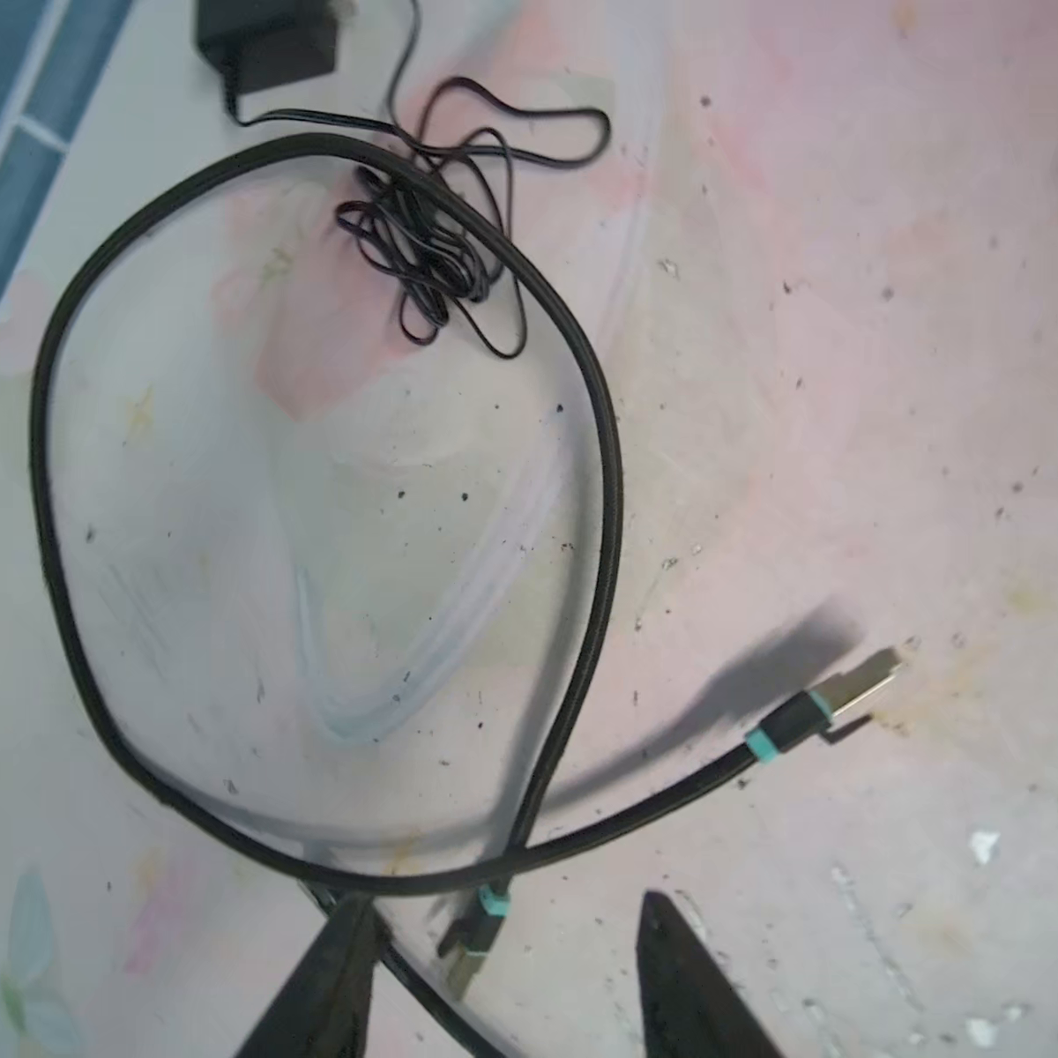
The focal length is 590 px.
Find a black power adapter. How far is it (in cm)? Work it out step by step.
Pixel: (265, 41)
Edge pixels: (197, 47), (335, 47)
Apparent size = 335 - 197 = 138 px
Actual size ≈ 5.2 cm
Distance from the camera = focal length × actual size / apparent size = 590 × 5.2 / 138 = 22.2 cm
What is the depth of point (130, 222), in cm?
26.9
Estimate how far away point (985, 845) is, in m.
0.163
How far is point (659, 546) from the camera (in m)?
0.193
